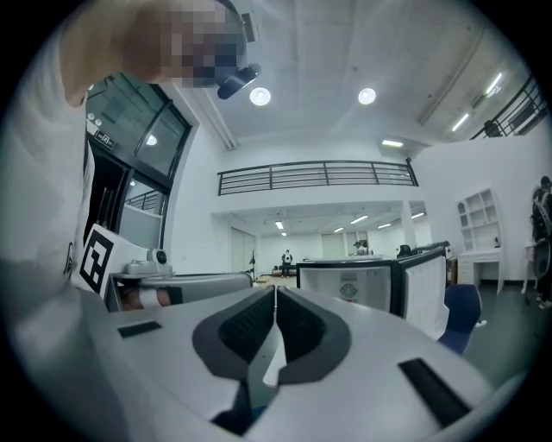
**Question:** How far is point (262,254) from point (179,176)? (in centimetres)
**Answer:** approximately 488.5 centimetres

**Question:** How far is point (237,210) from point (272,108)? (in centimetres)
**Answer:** approximately 301.2 centimetres

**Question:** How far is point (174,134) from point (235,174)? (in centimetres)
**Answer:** approximately 200.0 centimetres

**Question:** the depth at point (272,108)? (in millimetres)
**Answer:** approximately 2929 millimetres

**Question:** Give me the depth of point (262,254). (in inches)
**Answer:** approximately 245.8 inches

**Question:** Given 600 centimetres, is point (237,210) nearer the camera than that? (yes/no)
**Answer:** yes

